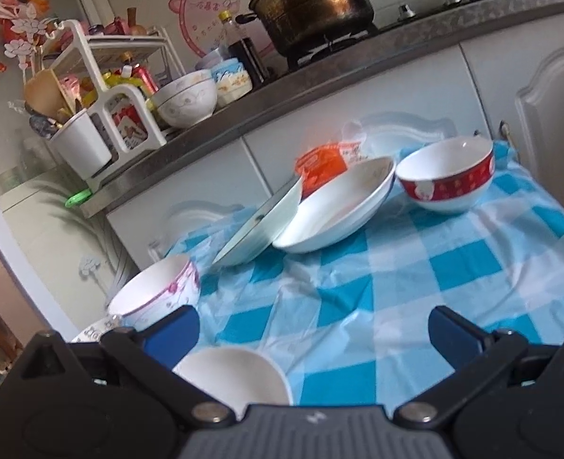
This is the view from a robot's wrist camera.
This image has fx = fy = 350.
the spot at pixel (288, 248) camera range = 37cm
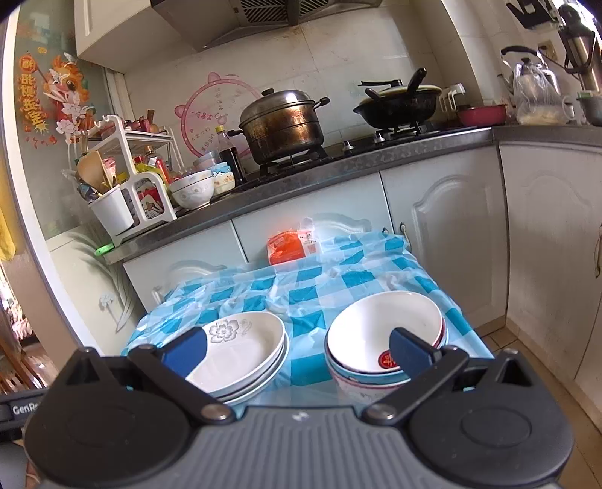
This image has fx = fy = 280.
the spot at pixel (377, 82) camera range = 73cm
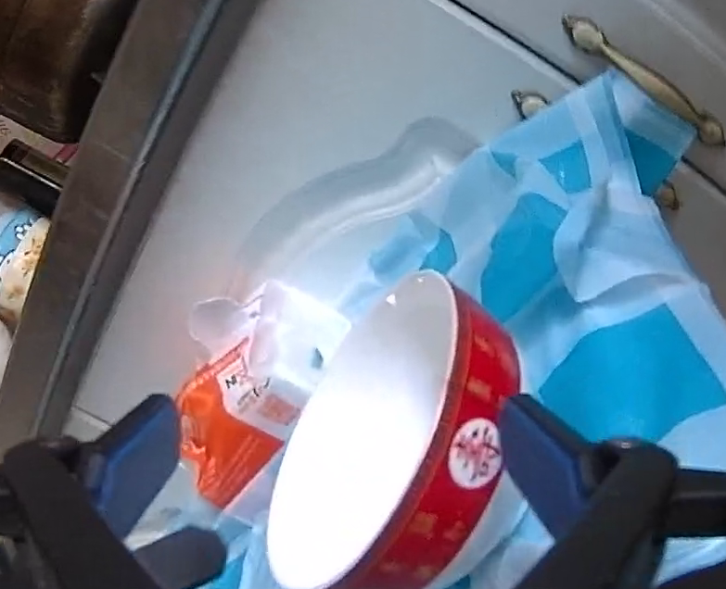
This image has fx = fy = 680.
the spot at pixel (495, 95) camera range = 35cm
